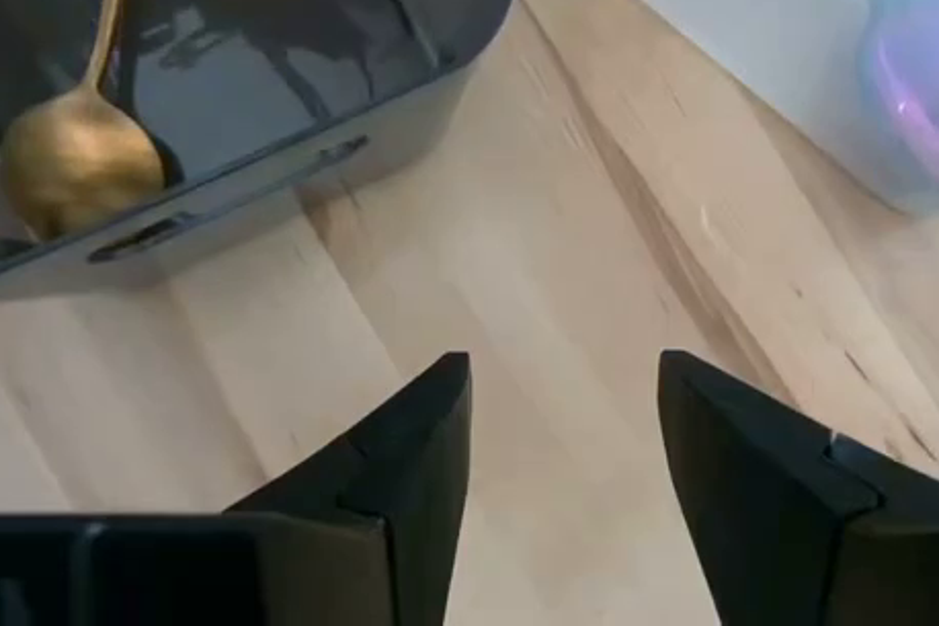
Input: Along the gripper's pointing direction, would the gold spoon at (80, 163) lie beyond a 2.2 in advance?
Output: Yep
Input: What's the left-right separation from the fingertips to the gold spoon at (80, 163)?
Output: 11.9 cm left, more or less.
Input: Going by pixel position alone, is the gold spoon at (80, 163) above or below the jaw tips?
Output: In the photo, the gold spoon at (80, 163) is above the jaw tips.
